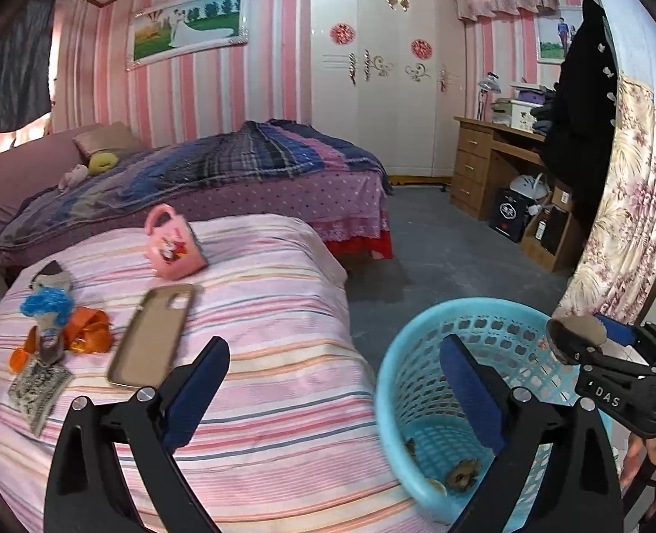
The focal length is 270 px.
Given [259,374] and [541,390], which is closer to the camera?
[259,374]

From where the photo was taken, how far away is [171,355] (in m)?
0.211

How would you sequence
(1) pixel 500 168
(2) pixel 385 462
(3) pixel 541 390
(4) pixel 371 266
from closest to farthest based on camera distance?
(2) pixel 385 462 < (3) pixel 541 390 < (4) pixel 371 266 < (1) pixel 500 168

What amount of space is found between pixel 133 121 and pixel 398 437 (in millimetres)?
3192

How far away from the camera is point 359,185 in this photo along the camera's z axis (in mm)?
886

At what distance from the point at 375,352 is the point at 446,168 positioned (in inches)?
89.80

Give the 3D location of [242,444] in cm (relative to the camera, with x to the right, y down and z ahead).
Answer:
(-6.0, 12.3, 15.0)

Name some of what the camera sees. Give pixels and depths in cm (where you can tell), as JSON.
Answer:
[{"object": "orange wrapper", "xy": [86, 334]}, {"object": "light blue plastic basket", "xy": [389, 381], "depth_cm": 18.6}, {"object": "pink mug", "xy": [172, 245], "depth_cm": 28.7}, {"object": "pink striped cloth", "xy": [267, 337], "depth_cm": 23.4}, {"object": "tan phone case", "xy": [152, 337], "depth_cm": 22.9}]

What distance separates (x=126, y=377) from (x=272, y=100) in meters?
2.759

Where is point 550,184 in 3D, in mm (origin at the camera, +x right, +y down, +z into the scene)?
(1401, -519, 1206)

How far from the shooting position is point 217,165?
85.3 cm

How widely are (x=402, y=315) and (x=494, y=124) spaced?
143.4 centimetres

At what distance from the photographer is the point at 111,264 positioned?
0.335 metres

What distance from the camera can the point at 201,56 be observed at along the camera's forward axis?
5.975ft

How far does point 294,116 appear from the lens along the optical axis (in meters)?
2.425

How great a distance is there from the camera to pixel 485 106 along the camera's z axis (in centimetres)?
173.2

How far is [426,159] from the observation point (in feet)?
7.634
